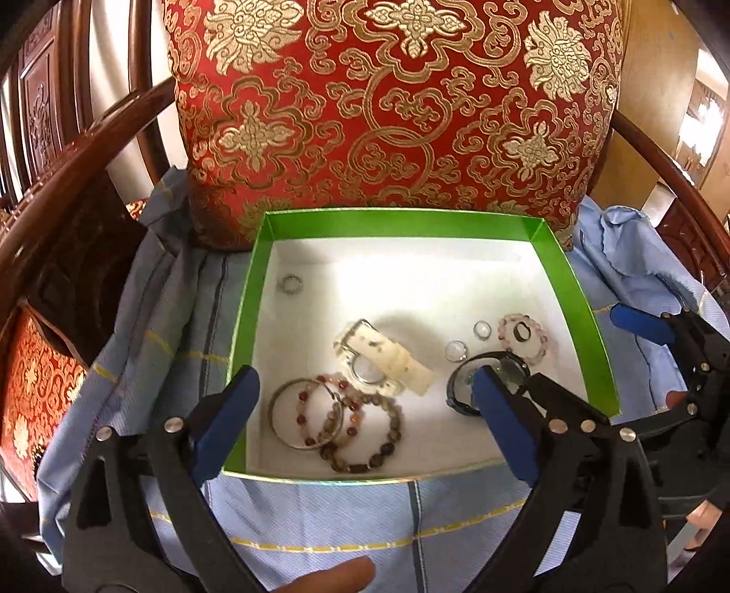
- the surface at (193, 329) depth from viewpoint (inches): 9
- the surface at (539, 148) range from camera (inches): 7
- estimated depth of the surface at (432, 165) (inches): 8
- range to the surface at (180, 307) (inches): 8
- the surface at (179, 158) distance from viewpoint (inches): 13
